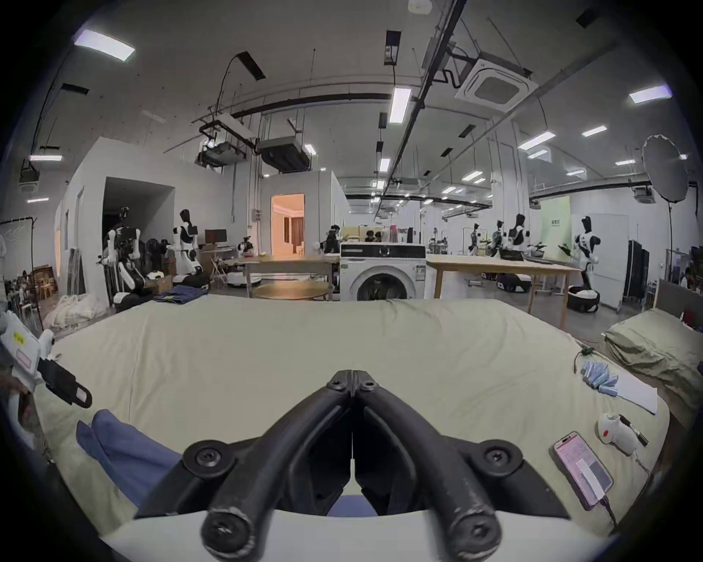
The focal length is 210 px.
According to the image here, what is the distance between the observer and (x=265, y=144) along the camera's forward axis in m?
4.36

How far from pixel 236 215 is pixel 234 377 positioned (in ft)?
20.88

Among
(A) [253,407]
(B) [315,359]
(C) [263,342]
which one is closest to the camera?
(A) [253,407]

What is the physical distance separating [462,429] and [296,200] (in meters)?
7.19

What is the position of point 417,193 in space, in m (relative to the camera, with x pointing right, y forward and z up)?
(2.684, 7.653, 3.557)

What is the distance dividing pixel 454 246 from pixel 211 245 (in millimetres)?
7656

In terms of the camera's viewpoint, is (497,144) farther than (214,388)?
Yes

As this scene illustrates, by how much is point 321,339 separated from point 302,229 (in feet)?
21.67

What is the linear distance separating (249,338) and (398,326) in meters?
0.49

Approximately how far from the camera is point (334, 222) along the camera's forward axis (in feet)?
21.81

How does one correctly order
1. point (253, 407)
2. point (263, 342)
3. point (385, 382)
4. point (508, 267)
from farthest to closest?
point (508, 267) → point (263, 342) → point (385, 382) → point (253, 407)

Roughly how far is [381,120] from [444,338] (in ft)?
25.66

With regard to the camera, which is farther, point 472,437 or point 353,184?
point 353,184

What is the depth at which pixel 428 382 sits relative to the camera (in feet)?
1.27

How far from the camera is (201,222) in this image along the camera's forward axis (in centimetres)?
445.7

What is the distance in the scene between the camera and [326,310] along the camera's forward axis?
0.87m

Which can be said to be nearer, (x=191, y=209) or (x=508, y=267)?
(x=508, y=267)

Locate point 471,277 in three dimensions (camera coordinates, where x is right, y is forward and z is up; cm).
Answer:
(311.4, 485.6, 8.5)

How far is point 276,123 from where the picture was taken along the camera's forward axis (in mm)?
5522

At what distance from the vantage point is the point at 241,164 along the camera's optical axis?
5.16 metres

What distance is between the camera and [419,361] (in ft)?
1.54

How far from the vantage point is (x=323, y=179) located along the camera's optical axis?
597.9 centimetres

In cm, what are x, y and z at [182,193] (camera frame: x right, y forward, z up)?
(-408.4, 366.1, 213.9)
